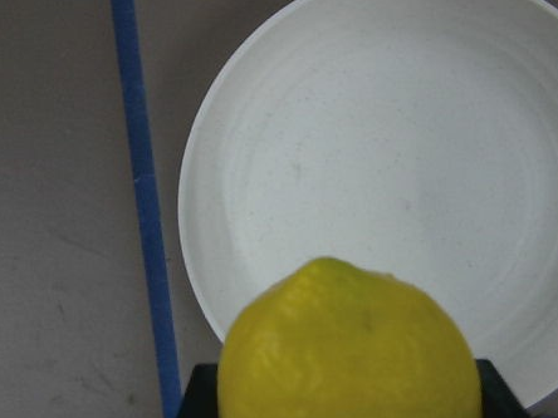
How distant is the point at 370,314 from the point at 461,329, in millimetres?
roughly 158 mm
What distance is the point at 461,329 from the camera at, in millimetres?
roughly 275 mm
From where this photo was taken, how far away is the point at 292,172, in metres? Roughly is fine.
roughly 0.26 m
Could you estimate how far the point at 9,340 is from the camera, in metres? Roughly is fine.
roughly 0.28 m
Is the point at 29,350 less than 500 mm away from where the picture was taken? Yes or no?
yes
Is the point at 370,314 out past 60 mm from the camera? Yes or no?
yes
